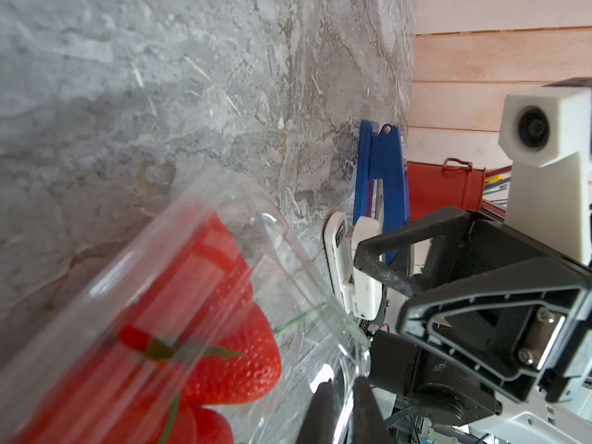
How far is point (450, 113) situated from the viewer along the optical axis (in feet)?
1.569

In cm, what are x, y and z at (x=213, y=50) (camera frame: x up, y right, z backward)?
(6.0, -2.9, -12.0)

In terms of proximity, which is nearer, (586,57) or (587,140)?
(587,140)

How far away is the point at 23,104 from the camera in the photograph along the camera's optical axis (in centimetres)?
7.9

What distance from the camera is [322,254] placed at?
235mm

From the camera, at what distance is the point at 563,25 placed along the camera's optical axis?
360 mm

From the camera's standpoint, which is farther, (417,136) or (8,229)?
(417,136)

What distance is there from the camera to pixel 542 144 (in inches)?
5.01

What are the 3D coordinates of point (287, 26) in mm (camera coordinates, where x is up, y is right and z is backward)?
(92, -3, -155)

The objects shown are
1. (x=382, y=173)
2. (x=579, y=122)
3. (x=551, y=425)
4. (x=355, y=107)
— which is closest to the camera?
(x=579, y=122)

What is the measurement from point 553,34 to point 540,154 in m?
0.402

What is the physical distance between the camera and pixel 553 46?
0.373 metres

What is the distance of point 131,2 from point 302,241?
0.461 ft

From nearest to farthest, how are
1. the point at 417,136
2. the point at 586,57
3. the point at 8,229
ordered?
the point at 8,229 → the point at 586,57 → the point at 417,136

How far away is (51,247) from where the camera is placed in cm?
8.8

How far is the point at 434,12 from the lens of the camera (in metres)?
0.432

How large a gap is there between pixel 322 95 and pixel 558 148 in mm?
133

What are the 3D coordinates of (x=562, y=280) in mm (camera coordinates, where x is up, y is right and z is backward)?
(-24, 118, -119)

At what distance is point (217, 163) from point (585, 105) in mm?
157

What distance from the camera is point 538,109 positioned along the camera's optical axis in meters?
0.124

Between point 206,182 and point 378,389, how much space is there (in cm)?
33.7
